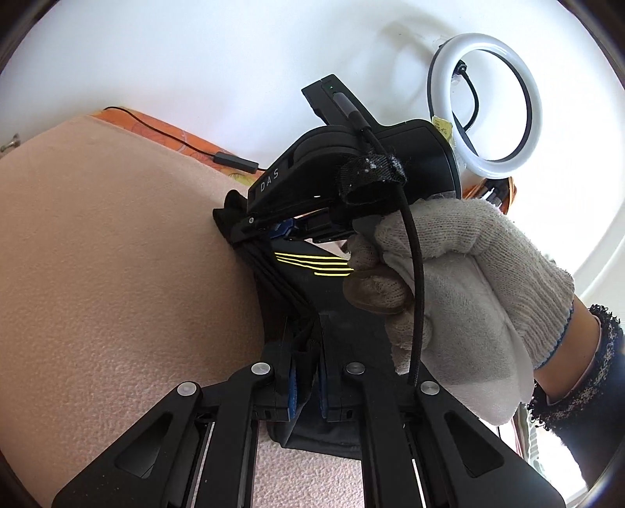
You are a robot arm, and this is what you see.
<question>what depth is pixel (138, 125) at</question>
<answer>Estimated at 24.9 cm.</answer>
<question>what depth is pixel (289, 71) at</question>
<answer>28.0 cm, roughly.</answer>
<question>Does pixel (168, 355) appear closer to the camera than pixel (187, 93) in this picture?</question>
<answer>Yes.</answer>
<question>What's the z-distance of pixel (493, 189) from the camera?</question>
<answer>34.8 cm, roughly.</answer>
<question>Along the viewing direction, how far away is pixel (133, 385)?</question>
<answer>About 8.7 cm.</answer>
